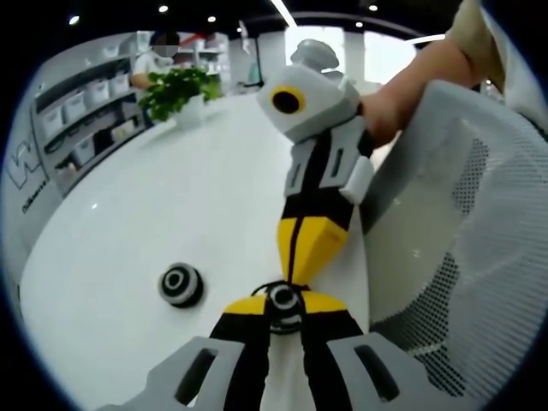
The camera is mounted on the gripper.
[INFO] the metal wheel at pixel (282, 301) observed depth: 121 mm
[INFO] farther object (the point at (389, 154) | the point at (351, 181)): the point at (389, 154)
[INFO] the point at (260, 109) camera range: 714 mm
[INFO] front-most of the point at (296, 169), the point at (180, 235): the point at (296, 169)
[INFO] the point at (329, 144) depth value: 149 mm
